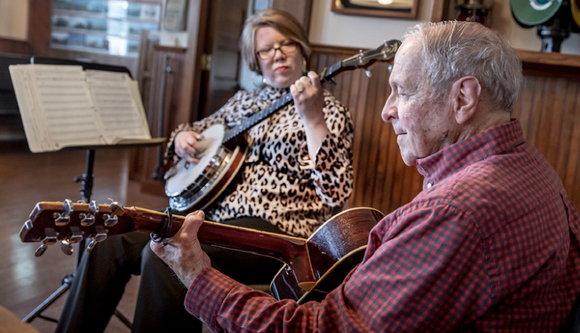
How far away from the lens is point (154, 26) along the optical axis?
6.41 metres

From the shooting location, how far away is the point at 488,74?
0.91 meters

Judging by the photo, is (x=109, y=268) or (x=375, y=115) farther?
(x=375, y=115)

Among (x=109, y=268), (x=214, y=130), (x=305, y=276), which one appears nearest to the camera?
(x=305, y=276)

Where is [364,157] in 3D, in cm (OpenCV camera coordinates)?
(32, -4, 241)

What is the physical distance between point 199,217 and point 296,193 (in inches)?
27.4

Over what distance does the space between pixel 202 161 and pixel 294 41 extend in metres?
0.54

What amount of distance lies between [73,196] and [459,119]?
11.3 ft

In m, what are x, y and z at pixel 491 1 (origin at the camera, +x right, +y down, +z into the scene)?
(0.81, -0.66, 2.22)

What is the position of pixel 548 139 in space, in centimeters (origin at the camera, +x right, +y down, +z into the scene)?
(102, -11, 218)

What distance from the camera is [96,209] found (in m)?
0.94

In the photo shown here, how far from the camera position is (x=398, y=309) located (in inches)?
31.3

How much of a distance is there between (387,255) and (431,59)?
0.34 metres

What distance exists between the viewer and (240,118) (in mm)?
2064

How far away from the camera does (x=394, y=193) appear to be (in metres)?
2.38

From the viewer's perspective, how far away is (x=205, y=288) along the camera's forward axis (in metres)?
1.00

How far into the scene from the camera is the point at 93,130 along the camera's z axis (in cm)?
192

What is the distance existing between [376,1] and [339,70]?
71 centimetres

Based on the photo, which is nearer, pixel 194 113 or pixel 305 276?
pixel 305 276

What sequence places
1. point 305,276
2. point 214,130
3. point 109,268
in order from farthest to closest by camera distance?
point 214,130 → point 109,268 → point 305,276

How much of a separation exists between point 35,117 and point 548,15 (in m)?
1.81

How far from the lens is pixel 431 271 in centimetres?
78
